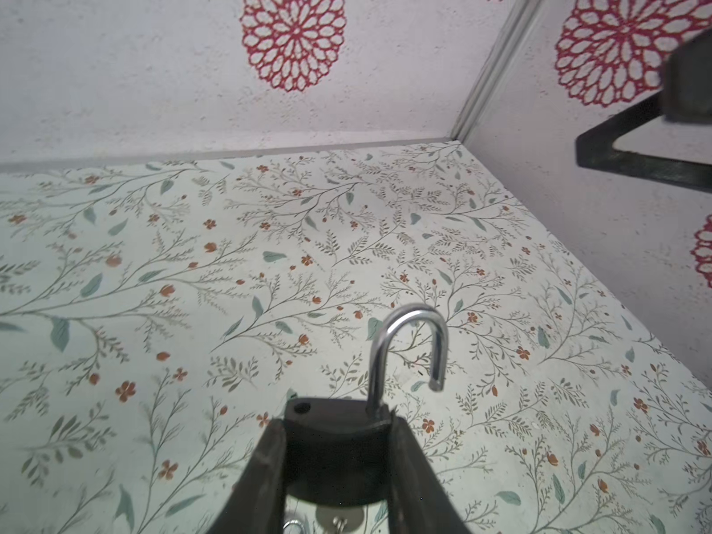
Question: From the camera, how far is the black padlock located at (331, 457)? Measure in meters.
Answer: In camera coordinates, the black padlock located at (331, 457) has a depth of 0.086 m.

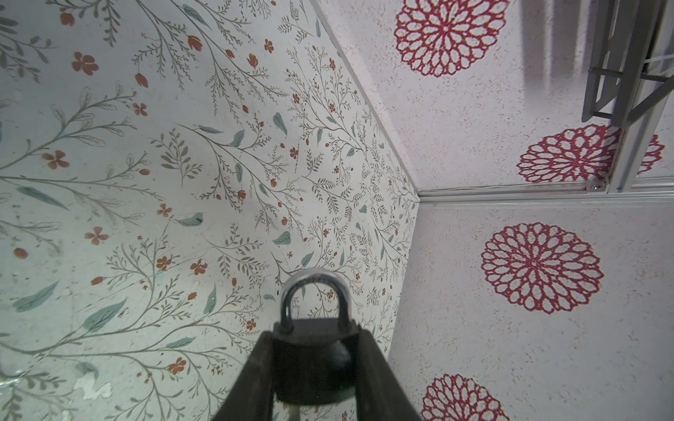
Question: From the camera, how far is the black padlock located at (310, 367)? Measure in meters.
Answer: In camera coordinates, the black padlock located at (310, 367) has a depth of 0.078 m.

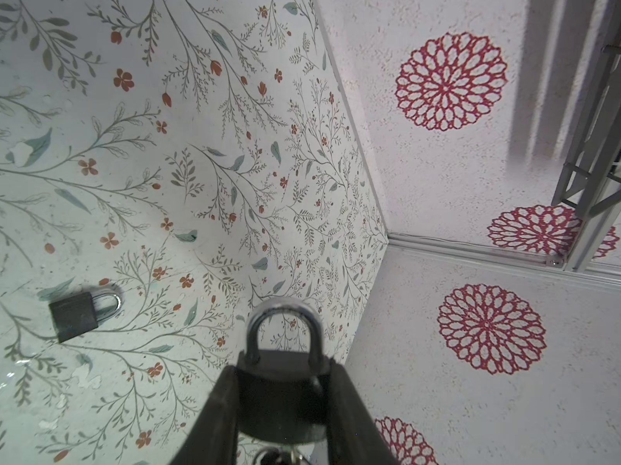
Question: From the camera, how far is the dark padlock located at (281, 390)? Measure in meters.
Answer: In camera coordinates, the dark padlock located at (281, 390) has a depth of 0.083 m.

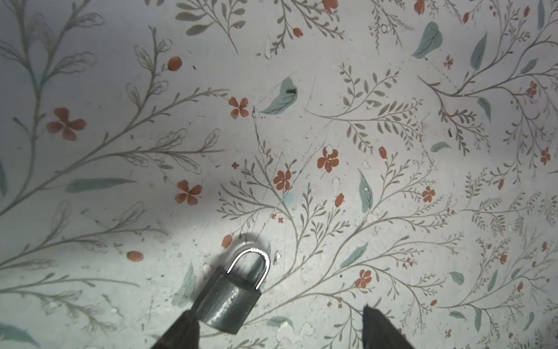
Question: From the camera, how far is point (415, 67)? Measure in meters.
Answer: In camera coordinates, point (415, 67) has a depth of 0.189 m.

